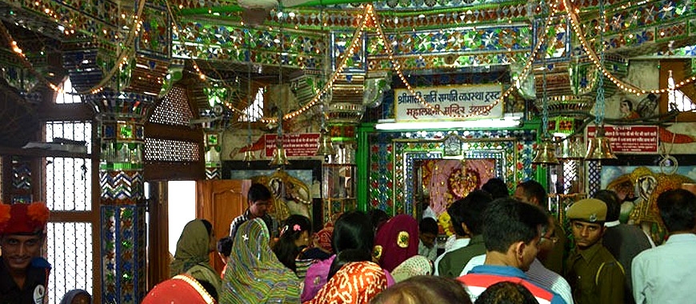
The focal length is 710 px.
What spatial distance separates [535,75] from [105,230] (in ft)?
15.5

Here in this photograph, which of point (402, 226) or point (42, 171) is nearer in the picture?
point (402, 226)

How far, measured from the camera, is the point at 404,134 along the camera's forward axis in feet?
31.1

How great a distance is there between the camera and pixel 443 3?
8.09m

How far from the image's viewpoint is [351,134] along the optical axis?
29.2 ft

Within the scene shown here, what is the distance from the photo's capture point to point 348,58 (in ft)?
26.8

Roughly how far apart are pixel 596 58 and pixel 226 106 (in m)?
4.74

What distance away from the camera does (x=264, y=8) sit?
5414 mm

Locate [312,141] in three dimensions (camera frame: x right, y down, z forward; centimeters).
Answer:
(-47, -14, 946)

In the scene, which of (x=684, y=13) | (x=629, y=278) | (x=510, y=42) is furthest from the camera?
(x=510, y=42)

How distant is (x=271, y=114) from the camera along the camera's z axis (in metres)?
9.61

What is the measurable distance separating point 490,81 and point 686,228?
553cm

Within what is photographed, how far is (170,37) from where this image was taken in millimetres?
7121

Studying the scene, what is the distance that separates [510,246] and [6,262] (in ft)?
9.17

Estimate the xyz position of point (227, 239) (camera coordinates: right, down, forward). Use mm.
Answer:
(-861, 626, 5074)

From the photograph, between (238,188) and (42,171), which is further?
(238,188)

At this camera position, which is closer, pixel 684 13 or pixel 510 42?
pixel 684 13

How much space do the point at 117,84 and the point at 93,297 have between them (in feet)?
7.34

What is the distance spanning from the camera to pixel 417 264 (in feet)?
13.4

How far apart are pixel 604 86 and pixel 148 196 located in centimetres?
512

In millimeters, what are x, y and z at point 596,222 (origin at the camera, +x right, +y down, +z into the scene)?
(1281, 365, 3662)

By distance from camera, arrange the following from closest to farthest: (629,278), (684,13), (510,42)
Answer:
(629,278)
(684,13)
(510,42)

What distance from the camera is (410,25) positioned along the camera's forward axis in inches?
321
